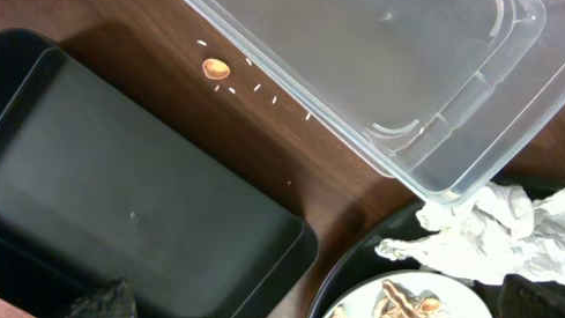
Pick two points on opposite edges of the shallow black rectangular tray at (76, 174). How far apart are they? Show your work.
True span ≈ 18.0 cm
Edges: (34, 315), (168, 127)
Apparent span = √((168 - 34)² + (315 - 127)²) = 231 px
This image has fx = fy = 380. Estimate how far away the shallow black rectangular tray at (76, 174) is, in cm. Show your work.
Depth = focal length × true span / apparent span = 380 × 18.0 / 231 = 29.6 cm
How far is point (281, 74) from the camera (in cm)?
29.6
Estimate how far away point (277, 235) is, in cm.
33.7
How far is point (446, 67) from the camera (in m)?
0.314
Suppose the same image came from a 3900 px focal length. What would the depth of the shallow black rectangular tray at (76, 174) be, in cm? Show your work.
Depth = focal length × true span / apparent span = 3900 × 18.0 / 231 = 303.9 cm
